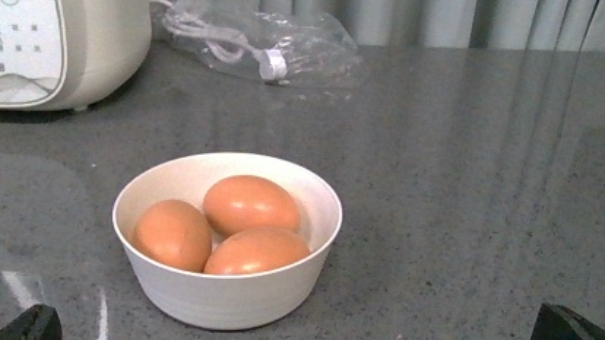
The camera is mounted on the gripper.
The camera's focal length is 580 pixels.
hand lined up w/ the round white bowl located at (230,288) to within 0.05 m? no
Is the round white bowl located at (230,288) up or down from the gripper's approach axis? down
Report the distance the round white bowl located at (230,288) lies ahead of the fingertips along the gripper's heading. 5.0 in
